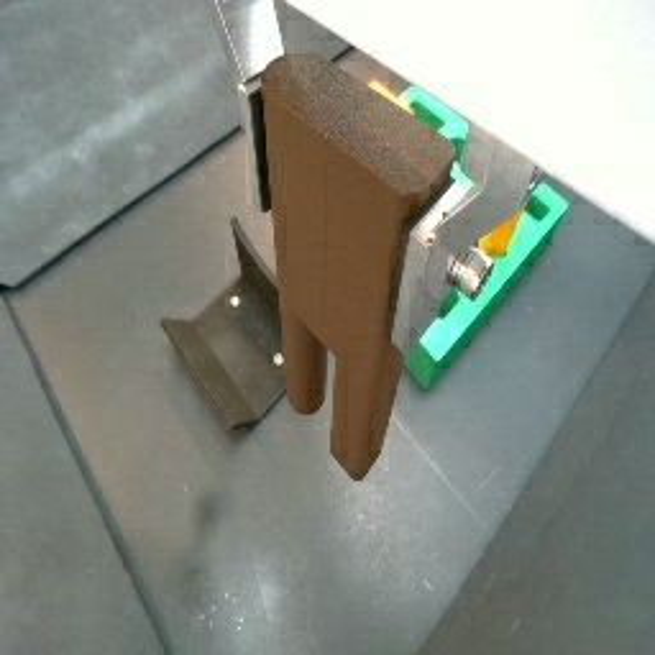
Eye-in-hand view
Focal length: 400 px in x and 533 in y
depth check: the point at (x=257, y=180) beyond the point at (x=126, y=528)? (Y/N)
Answer: N
How far away from the viewer does the point at (x=139, y=136) sit? (in millimetres) Reply in plain English.
Answer: Looks like 517 millimeters.
What is the depth value of the point at (x=525, y=400)? (in millimetres) Reply in plain English.
Answer: The point at (x=525, y=400) sits about 408 millimeters away.
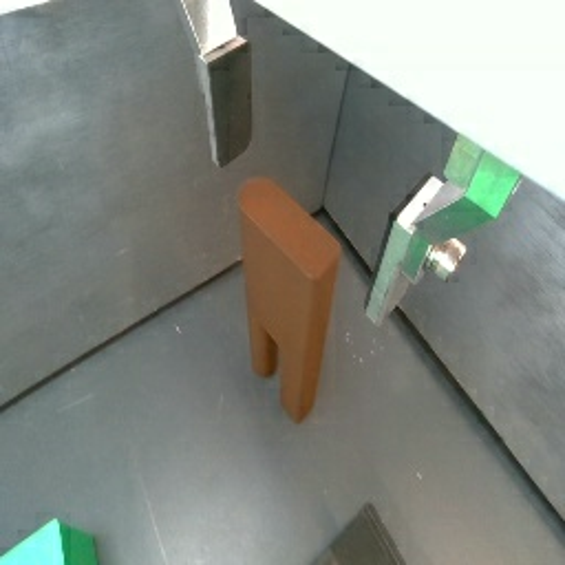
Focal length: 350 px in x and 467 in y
depth check: the point at (x=329, y=201) beyond the point at (x=78, y=217)? (Y/N)
Answer: Y
How far away from the viewer does the point at (x=25, y=296) sit? (in millimetres) Reply in plain English.
Answer: Looks like 285 millimeters.
What is the depth value of the point at (x=546, y=124)? (in millimetres) Reply in plain English.
Answer: The point at (x=546, y=124) sits about 61 millimeters away.
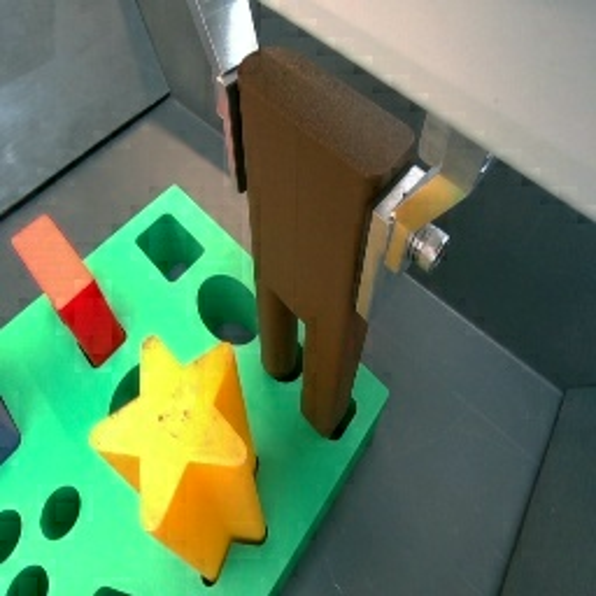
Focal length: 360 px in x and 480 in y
depth check: the point at (x=250, y=559) beyond the point at (x=580, y=292)? (Y/N)
Answer: N
How far away from the viewer does the point at (x=594, y=466) sit? (in millimetres) Reply in plain English.
Answer: Looks like 236 millimeters.
What is the depth value of the point at (x=299, y=210)? (in millimetres) Reply in plain English.
Answer: The point at (x=299, y=210) sits about 131 millimeters away.
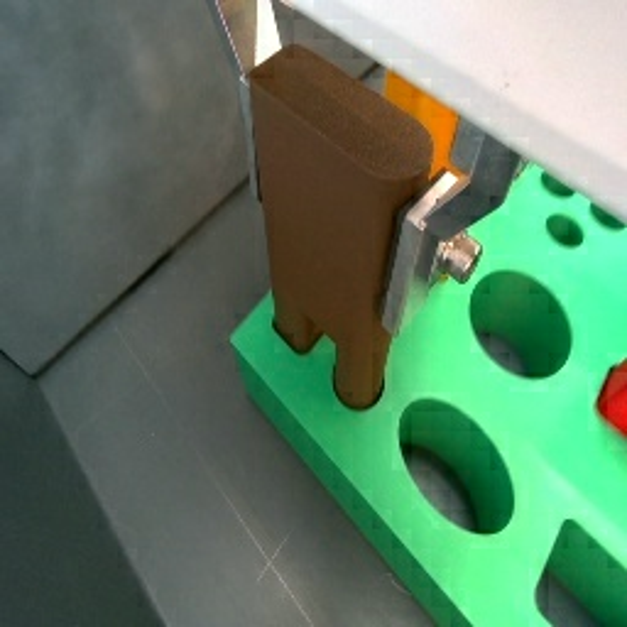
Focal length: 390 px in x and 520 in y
depth check: the point at (x=263, y=601) beyond the point at (x=277, y=194)? (Y/N)
Answer: Y
How far away from the viewer does the point at (x=309, y=40) sit? (in millimetres) Reply in plain English.
Answer: Looks like 348 millimeters.
What is the depth value of the point at (x=412, y=373)? (in millimetres) Reply in plain English.
Answer: The point at (x=412, y=373) sits about 198 millimeters away.
